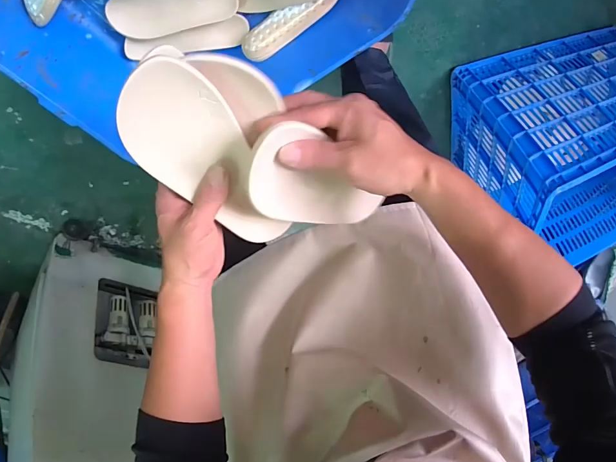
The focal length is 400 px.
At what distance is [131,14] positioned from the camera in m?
0.546

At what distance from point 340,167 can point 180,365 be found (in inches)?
9.29

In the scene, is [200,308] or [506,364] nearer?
[200,308]

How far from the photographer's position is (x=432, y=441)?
1.278ft

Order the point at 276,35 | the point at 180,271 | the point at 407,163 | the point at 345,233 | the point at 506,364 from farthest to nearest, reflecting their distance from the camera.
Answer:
the point at 276,35 > the point at 345,233 > the point at 506,364 > the point at 180,271 > the point at 407,163

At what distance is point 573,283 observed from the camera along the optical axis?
0.297m

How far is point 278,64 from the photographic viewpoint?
63.3 cm

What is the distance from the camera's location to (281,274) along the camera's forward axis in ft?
1.712

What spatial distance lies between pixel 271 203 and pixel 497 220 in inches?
7.96

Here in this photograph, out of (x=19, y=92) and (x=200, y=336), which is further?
(x=19, y=92)

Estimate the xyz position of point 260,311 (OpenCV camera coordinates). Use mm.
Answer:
(-60, 104, 507)

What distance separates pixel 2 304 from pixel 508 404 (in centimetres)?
160.7

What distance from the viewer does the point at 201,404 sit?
0.360 metres

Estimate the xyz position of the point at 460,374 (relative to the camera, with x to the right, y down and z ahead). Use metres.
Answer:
(0.188, 0.172, 0.432)

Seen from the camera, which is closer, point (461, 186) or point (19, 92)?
point (461, 186)

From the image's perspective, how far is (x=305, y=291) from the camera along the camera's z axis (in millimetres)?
506

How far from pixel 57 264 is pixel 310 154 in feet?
2.777

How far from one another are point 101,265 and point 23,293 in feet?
1.597

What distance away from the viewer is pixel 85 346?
0.755 metres

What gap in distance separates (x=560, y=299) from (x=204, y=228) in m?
0.330

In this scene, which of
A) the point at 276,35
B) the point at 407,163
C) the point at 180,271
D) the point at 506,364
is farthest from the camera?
the point at 276,35

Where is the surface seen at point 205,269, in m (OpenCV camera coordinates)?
(-0.098, 0.037, 0.372)

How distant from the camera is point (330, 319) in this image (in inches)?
18.58
